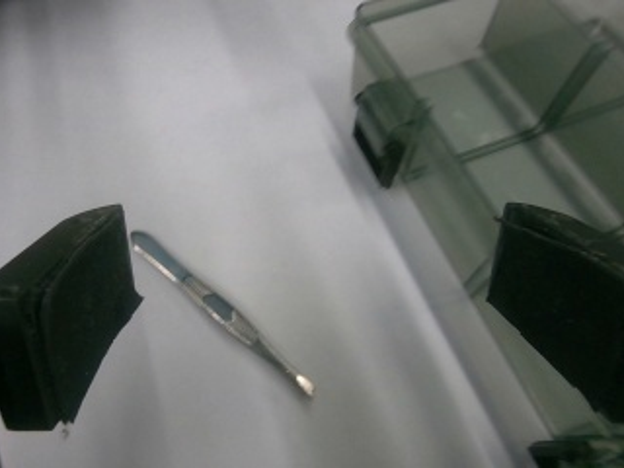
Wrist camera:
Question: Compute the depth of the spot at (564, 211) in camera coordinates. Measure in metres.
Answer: The z-distance from the camera to the spot at (564, 211) is 0.158 m.

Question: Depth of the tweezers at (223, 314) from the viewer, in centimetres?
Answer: From the lens, the tweezers at (223, 314) is about 14.1 cm away.

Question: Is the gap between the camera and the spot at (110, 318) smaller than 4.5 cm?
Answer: No.

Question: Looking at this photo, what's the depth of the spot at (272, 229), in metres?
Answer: In this image, the depth of the spot at (272, 229) is roughly 0.157 m.

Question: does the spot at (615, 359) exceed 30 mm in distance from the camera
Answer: Yes.

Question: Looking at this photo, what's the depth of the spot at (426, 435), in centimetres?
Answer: The z-distance from the camera to the spot at (426, 435) is 12.7 cm.

